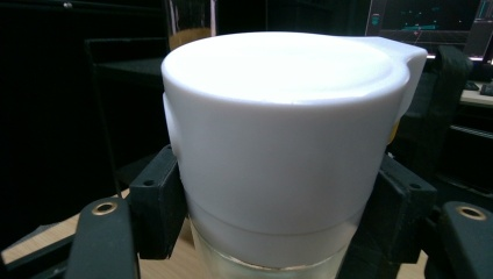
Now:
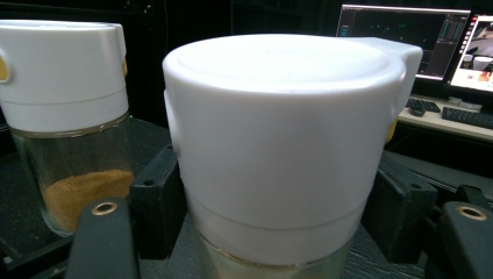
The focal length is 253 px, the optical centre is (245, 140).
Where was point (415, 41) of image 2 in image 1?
[450, 23]
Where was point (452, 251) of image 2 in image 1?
on the gripper
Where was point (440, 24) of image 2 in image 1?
[476, 4]
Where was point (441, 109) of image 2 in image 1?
[479, 87]
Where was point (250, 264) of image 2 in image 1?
moved
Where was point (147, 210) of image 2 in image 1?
on the gripper
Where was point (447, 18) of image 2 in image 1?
out of view
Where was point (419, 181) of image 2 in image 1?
on the gripper
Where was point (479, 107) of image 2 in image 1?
out of view
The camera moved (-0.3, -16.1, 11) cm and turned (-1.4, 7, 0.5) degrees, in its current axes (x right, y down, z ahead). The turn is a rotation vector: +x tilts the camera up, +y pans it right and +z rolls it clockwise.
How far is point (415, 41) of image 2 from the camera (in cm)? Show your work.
In image 1: (450, 23)
Lens distortion: small
Without the rotation = (450, 23) rotated by (1.4, -7, -0.5) degrees = (404, 24)
Parallax in y = 24 - 41 = -17 px
Pixels from centre = 24 - 140 = -116 px
Depth = (focal length * move down - pixels from centre * move ahead) / parallax = (253 * (-16.1) - (-116) * 11) / (-17) = (-4073.3 - (-1276)) / (-17) = -2797.3 / (-17) = 164.5 cm
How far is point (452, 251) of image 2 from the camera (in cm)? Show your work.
In image 1: it moves with the camera, so can't triangulate
Depth ≈ 5.6 cm
